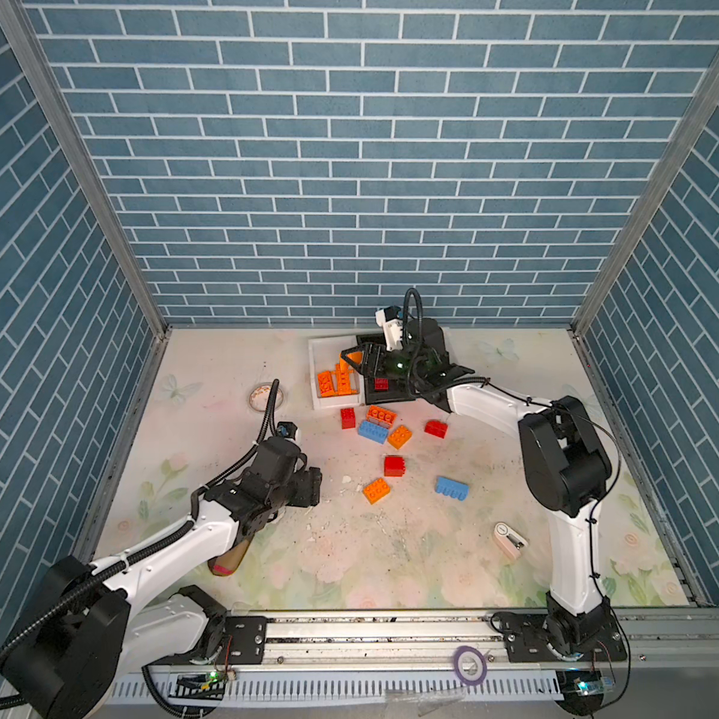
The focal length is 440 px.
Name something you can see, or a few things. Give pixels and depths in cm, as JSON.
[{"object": "purple tape ring", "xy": [470, 666], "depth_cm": 73.0}, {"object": "red curved lego", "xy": [431, 427], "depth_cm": 100.5}, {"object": "white pink small device", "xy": [508, 539], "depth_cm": 84.8}, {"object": "small orange lego square", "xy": [400, 436], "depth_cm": 99.3}]
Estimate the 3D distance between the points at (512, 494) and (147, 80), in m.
1.068
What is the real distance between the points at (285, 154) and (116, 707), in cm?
102.0
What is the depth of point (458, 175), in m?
0.936
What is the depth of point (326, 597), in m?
0.801
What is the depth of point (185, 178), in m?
0.940
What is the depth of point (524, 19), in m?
0.730
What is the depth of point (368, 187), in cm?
95.5
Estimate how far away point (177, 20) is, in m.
0.732
